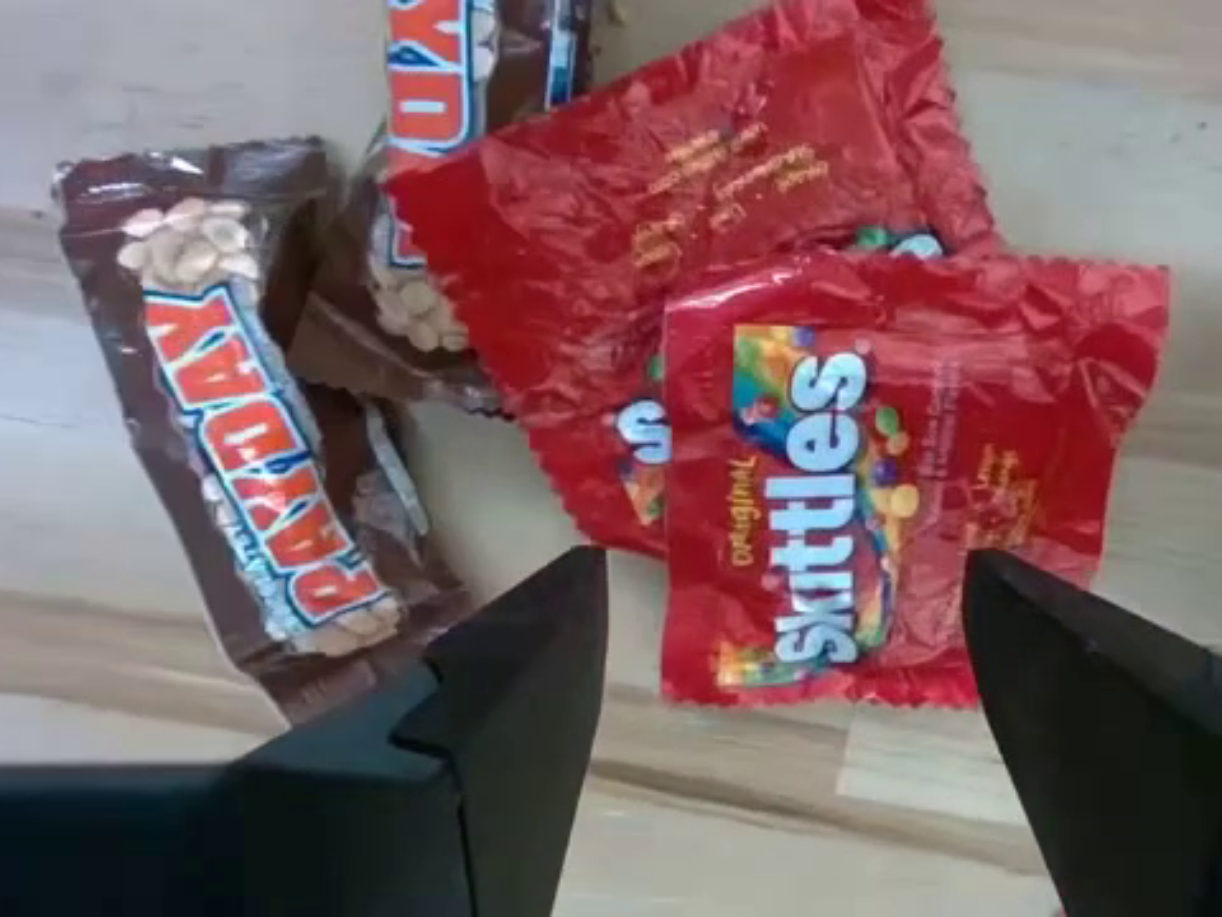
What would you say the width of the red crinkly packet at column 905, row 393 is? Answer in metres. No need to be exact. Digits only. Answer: 0.07
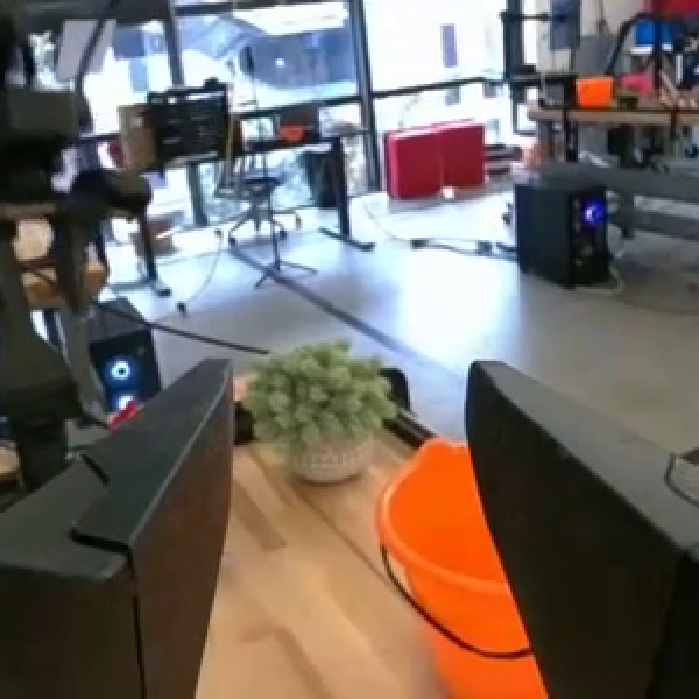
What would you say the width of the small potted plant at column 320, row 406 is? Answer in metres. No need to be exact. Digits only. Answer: 0.14
